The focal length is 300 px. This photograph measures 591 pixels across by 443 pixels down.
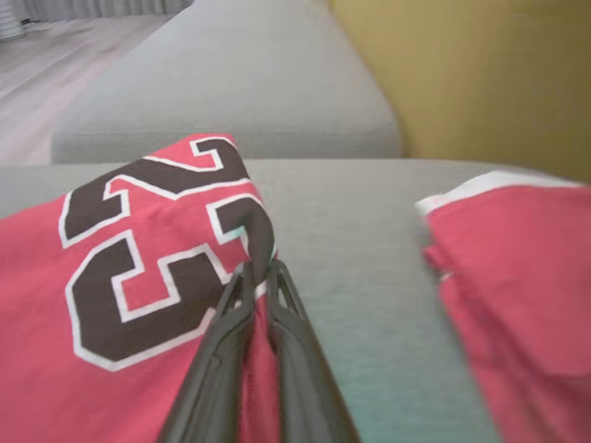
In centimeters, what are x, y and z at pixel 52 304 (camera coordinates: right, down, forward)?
(-8.5, 2.9, 9.4)

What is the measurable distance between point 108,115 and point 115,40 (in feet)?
7.618

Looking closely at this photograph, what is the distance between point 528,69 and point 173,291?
0.454 metres

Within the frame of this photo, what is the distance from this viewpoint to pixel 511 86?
389 millimetres

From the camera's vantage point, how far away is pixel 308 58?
590 mm

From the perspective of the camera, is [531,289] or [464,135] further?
[464,135]

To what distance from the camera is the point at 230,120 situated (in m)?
0.428

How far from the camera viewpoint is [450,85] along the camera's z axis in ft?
1.462

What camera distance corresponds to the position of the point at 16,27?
2.267m

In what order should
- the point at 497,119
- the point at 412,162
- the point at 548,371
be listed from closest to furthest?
1. the point at 548,371
2. the point at 412,162
3. the point at 497,119

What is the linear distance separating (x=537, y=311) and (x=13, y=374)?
209 mm

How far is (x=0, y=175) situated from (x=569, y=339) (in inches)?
16.85

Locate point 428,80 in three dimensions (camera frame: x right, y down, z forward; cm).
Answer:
(19.7, -21.1, 49.5)

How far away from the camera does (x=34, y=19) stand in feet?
9.011

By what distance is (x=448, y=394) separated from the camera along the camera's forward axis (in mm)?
140

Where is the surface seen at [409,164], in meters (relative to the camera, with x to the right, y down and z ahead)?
(0.116, -0.058, 0.335)

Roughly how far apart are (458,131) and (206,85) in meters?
0.372

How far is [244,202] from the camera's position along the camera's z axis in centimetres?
10.5

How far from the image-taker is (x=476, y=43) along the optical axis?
0.401 metres

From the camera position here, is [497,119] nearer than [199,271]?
No

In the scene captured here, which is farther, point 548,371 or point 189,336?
point 548,371

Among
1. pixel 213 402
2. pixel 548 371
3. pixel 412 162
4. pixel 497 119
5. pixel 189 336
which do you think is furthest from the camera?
pixel 497 119

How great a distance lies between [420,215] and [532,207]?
0.069 meters
